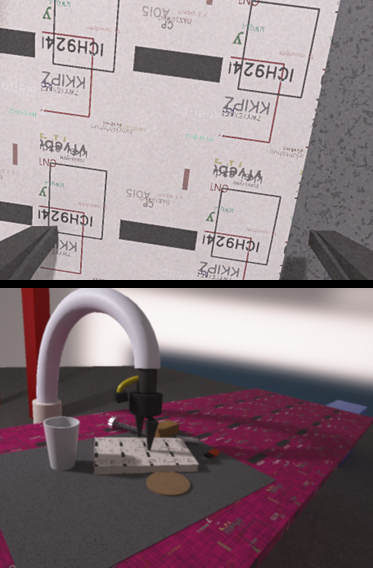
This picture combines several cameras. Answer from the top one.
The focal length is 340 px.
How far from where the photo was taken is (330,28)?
101 millimetres

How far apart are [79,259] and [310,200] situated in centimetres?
9.1

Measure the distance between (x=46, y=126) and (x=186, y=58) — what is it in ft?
0.172

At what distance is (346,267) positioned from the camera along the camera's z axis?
9.8 centimetres

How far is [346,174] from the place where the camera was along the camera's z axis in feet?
0.425

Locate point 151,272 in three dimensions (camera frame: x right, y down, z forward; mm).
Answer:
(-13, 49, 125)

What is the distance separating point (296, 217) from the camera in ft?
0.444

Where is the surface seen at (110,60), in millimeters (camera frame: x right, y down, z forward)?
(-24, -25, 109)

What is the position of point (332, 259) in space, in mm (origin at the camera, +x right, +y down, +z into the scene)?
(45, 37, 103)

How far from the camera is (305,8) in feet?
0.329

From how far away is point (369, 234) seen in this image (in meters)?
0.134

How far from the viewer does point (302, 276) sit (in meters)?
0.141

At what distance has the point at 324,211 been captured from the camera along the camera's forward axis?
13.4 centimetres

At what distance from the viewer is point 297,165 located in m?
0.111
